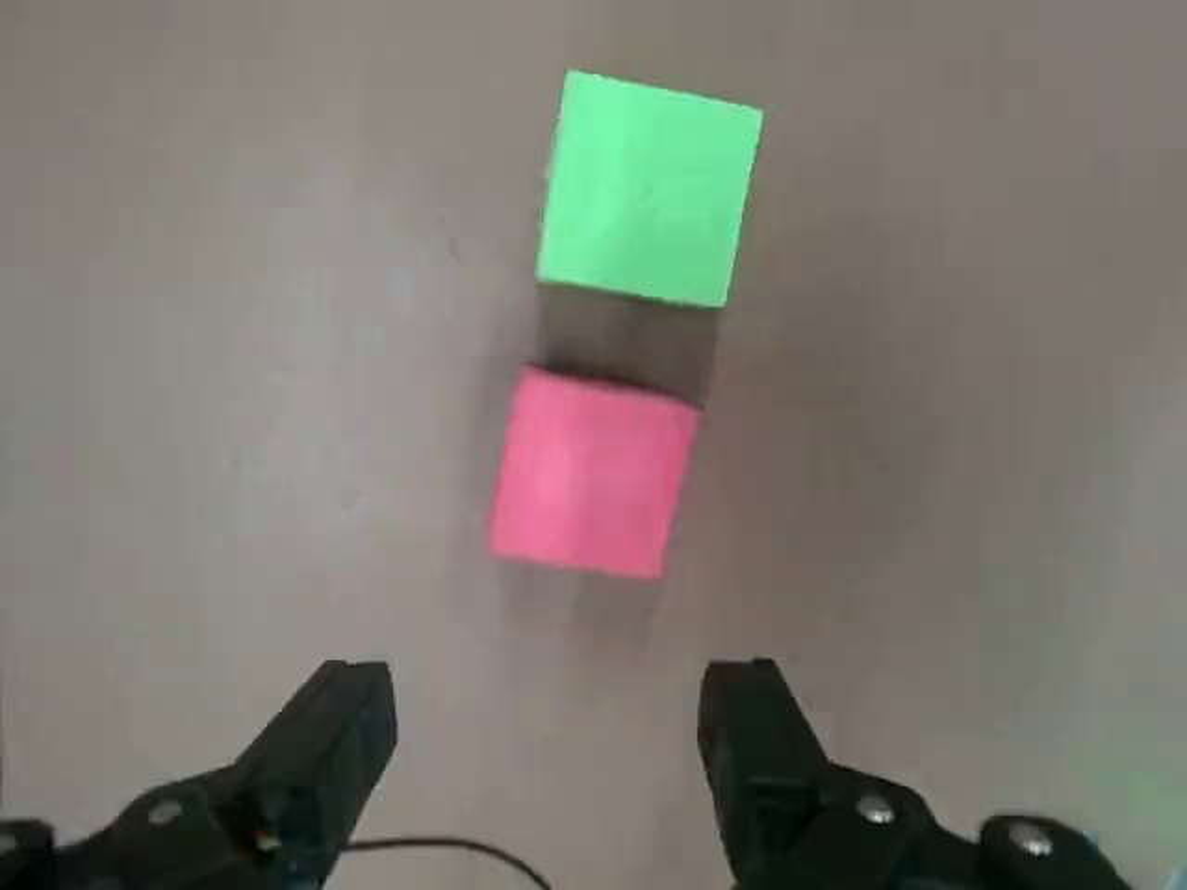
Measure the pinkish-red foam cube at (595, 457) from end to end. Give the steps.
True size: about 6.1 cm
Edge pixels: (573, 567), (611, 384)
Apparent size = sqrt((611 - 573)^2 + (567 - 384)^2) = 187 px
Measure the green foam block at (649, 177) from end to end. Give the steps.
True size: about 6.0 cm
Edge pixels: (630, 294), (665, 89)
Apparent size = sqrt((665 - 630)^2 + (294 - 89)^2) = 208 px
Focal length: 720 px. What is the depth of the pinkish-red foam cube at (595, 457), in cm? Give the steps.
Distance from the camera = focal length * true size / apparent size = 720 * 6.1 / 187 = 23.5 cm
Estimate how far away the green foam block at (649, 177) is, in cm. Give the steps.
Distance from the camera = focal length * true size / apparent size = 720 * 6.0 / 208 = 20.8 cm
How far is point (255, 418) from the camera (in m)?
0.275
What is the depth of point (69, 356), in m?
0.265
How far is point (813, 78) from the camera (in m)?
0.271
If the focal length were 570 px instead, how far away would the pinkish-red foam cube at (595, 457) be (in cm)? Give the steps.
Distance from the camera = focal length * true size / apparent size = 570 * 6.1 / 187 = 18.6 cm
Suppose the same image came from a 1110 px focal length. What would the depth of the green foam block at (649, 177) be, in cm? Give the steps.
Distance from the camera = focal length * true size / apparent size = 1110 * 6.0 / 208 = 32.0 cm
